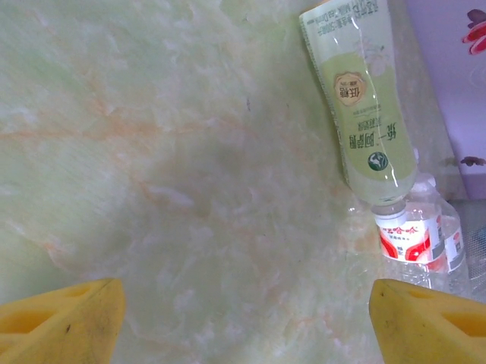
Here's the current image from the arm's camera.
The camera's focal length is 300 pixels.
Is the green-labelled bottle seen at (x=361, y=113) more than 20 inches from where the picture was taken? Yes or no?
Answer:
No.
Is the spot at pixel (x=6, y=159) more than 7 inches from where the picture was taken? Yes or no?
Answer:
No.
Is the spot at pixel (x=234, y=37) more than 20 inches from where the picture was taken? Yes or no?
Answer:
No.
